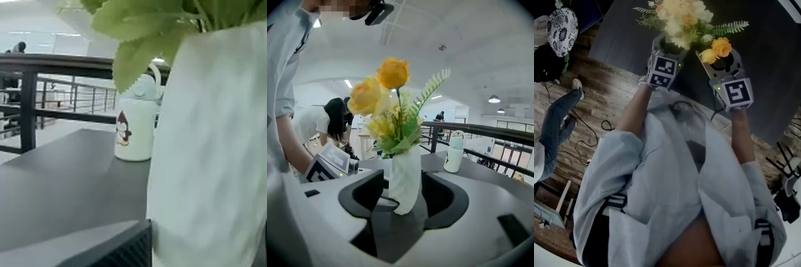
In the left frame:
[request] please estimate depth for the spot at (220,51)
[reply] Approximately 2.6in.
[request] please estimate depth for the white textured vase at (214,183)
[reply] Approximately 2.8in.
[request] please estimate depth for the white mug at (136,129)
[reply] Approximately 15.9in.
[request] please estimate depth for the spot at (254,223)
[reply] Approximately 2.9in.
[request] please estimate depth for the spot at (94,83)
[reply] Approximately 219.7in.
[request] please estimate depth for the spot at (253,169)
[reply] Approximately 2.7in.
